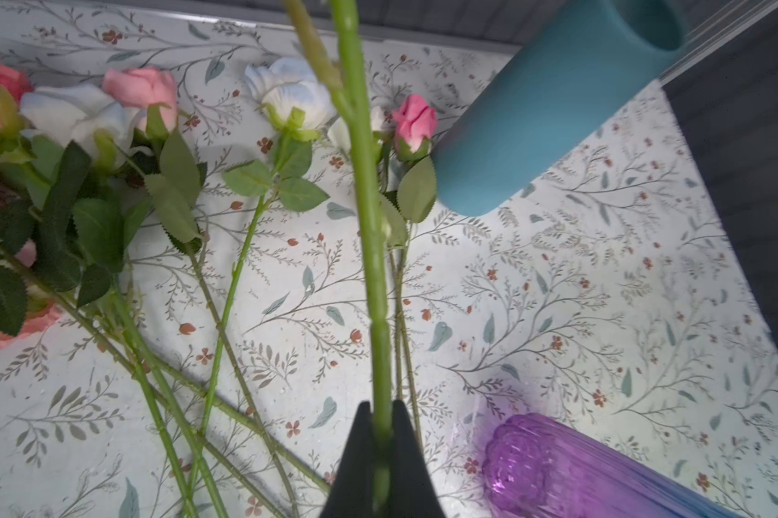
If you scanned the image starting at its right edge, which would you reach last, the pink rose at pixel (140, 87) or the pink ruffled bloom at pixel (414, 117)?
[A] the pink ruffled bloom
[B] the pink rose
B

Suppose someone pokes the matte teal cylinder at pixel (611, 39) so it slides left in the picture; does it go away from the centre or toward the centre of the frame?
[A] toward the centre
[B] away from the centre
A

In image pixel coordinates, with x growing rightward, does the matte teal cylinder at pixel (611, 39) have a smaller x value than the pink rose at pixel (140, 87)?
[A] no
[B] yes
A

